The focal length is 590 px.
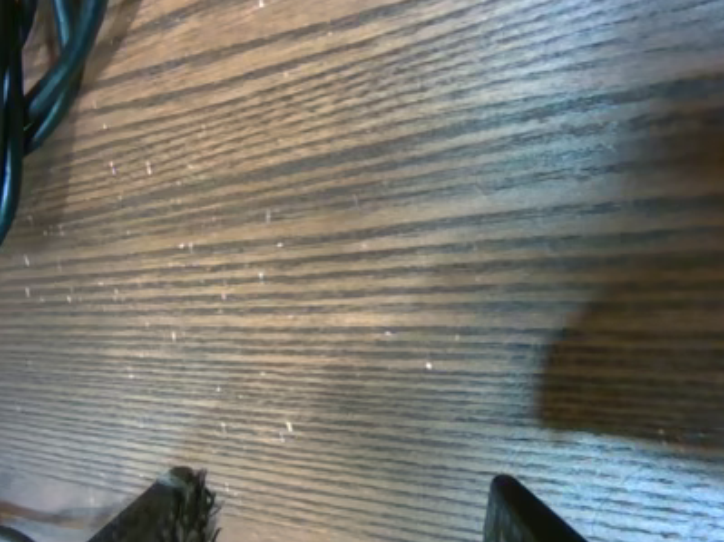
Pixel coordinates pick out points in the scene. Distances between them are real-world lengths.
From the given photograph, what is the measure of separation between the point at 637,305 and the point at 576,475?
1.39 inches

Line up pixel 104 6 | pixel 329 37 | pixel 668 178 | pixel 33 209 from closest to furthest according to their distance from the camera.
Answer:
pixel 668 178, pixel 329 37, pixel 104 6, pixel 33 209

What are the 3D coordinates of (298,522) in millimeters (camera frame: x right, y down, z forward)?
(-16, 64, 148)

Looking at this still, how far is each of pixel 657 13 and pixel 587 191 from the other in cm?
2.6

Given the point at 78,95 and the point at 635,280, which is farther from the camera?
the point at 78,95

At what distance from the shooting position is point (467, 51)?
0.319 ft

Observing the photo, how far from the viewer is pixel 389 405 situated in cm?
12.4

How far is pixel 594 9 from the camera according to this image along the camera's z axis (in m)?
0.087

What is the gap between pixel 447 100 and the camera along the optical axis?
0.331ft

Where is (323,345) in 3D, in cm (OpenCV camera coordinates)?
(-0.8, 1.6, 12.8)

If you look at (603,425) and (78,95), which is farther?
(78,95)

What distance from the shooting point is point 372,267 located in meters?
0.117

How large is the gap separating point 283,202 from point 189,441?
0.258ft

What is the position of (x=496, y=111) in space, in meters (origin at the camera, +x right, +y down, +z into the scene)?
(0.022, -0.026, 0.097)

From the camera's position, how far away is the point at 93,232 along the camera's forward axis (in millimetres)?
156

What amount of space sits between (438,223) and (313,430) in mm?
60

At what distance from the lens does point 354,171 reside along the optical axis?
113 mm

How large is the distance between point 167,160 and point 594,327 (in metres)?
0.098

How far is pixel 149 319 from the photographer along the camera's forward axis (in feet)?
0.507

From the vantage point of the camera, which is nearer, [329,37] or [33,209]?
[329,37]

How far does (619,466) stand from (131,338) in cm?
12.4

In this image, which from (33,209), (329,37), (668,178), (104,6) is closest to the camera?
(668,178)

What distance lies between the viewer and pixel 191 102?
12.8 centimetres
